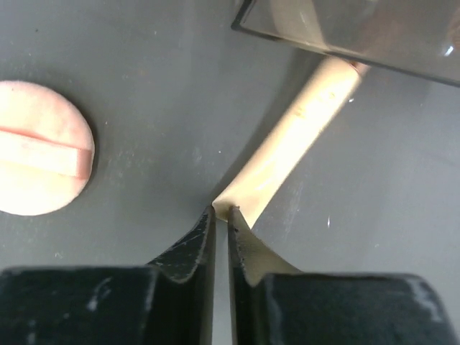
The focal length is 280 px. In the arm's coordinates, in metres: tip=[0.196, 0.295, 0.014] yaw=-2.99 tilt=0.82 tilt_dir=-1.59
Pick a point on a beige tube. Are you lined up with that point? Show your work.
Beige tube: pixel (336, 78)
Going straight down, the gripper lands at: (221, 211)
Offset right in the image ≈ 0.059 m
Offset up in the image ≈ 0.072 m
Image right, in the arm's axes = (cos(yaw), sin(yaw)) = (cos(-2.99), sin(-2.99)) = (-0.989, -0.151)
Image up, in the arm's axes = (-sin(yaw), cos(yaw)) = (0.151, -0.989)
Move = offset right × image right + offset up × image up = 0.059 × (-0.989, -0.151) + 0.072 × (0.151, -0.989) = (-0.047, -0.080) m
New position = tip + move = (0.196, 0.295) + (-0.047, -0.080) = (0.149, 0.215) m
Distance to move = √((-0.047)² + (-0.080)²) = 0.093 m
Lined up (within 0.02 m)? 0.093 ≥ 0.02, so no
